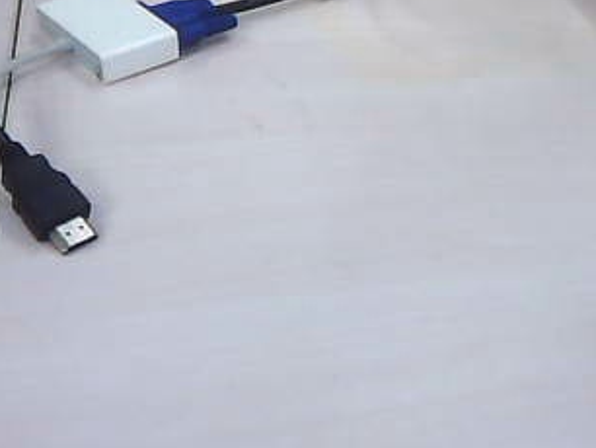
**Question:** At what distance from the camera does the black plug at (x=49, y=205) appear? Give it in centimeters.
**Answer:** 30.4 cm

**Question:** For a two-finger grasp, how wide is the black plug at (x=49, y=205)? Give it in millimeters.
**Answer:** 21 mm

